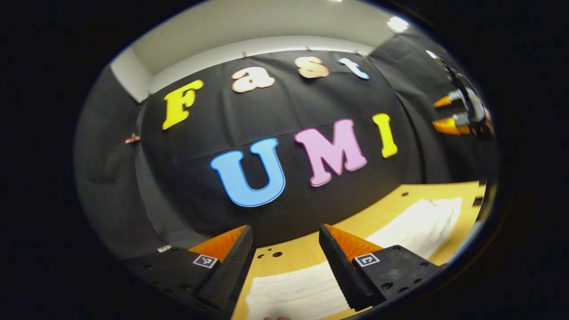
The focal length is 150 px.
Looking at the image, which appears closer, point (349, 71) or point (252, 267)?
point (252, 267)

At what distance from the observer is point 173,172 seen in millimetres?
586

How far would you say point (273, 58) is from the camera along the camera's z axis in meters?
0.67

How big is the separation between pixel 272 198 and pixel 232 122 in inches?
17.99

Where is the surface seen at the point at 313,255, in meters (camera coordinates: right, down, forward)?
(0.136, 0.494, 0.520)

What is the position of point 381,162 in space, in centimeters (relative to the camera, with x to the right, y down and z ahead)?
(61.7, 0.6, 75.2)

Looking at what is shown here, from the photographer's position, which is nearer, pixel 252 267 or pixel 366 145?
pixel 252 267

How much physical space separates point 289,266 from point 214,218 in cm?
45.7

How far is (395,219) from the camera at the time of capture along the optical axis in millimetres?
508

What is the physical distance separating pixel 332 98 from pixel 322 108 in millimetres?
114

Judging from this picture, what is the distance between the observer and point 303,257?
0.53 metres

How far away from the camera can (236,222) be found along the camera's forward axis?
0.64 metres

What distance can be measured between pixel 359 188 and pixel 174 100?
1266 mm

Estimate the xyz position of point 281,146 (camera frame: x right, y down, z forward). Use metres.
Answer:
(-0.013, -0.086, 0.667)

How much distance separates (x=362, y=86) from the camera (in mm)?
723

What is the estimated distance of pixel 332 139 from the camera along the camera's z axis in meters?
0.70

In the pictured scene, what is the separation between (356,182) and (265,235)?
2.023ft

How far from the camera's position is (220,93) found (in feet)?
2.07

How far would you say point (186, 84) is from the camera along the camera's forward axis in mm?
605

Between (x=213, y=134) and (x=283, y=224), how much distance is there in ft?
2.08
